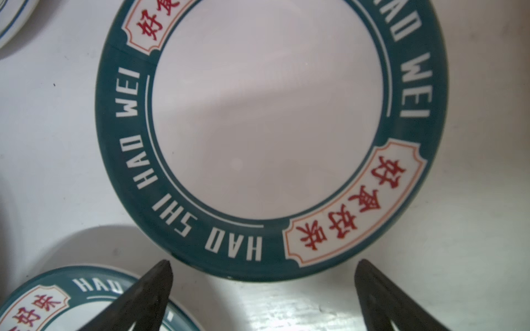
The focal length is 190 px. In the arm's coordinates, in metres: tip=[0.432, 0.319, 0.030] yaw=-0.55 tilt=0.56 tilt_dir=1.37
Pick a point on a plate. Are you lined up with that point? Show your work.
Plate: at (271, 109)
Where the gripper would land: (262, 269)
Gap right in the image ≈ 0.003 m
Gap up in the image ≈ 0.079 m
Image right, in the arm's axes = (cos(yaw), sin(yaw)) = (cos(-0.55), sin(-0.55)) = (0.853, -0.523)
Image up, in the arm's axes = (-sin(yaw), cos(yaw)) = (0.523, 0.853)
Move = gap right · image right + gap up · image up = 0.003 · (0.853, -0.523) + 0.079 · (0.523, 0.853) = (0.044, 0.066) m
Goal = tip + move = (0.432, 0.319) + (0.044, 0.066) = (0.476, 0.385) m
Length of the move = √(0.044² + 0.066²) = 0.079 m
Lined up (within 0.02 m)? 0.079 ≥ 0.02, so no
